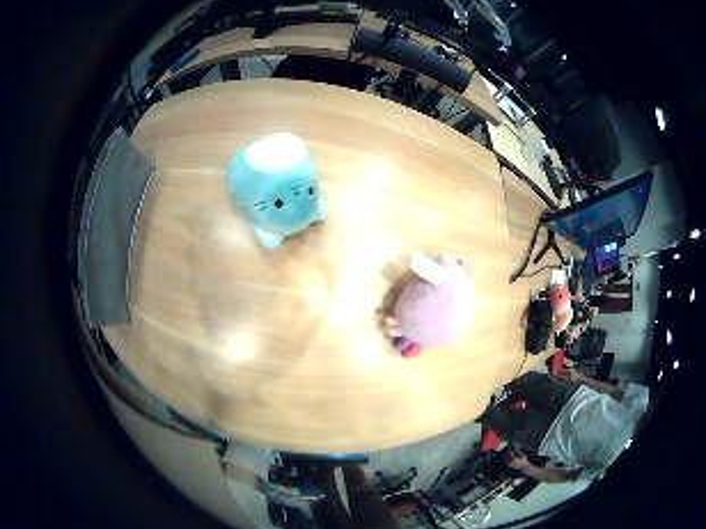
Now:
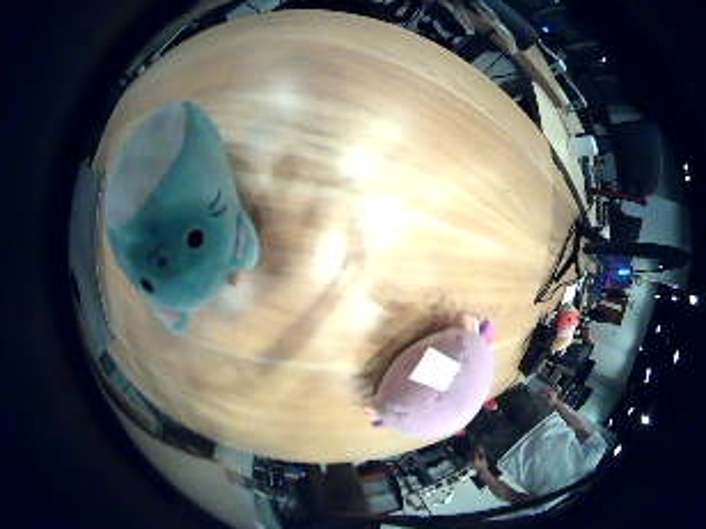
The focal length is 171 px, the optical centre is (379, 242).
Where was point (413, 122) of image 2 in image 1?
[399, 157]
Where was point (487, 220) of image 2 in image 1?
[451, 207]
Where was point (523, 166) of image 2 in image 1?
[475, 174]
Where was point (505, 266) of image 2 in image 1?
[473, 238]
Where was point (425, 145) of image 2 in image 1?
[406, 168]
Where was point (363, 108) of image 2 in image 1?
[373, 151]
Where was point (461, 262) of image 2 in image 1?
[438, 231]
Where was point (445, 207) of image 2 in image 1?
[422, 199]
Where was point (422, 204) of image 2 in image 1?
[408, 198]
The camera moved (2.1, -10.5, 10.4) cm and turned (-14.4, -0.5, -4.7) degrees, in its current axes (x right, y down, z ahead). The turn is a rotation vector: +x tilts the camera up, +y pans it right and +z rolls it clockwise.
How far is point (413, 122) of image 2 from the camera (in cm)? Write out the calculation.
Same point in image 1: (399, 157)
Lens distortion: too large to triangulate
Estimated depth ~ 14.3 cm
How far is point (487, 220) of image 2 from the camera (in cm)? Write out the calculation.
Same point in image 1: (451, 207)
Lens distortion: too large to triangulate
Estimated depth ~ 18.2 cm
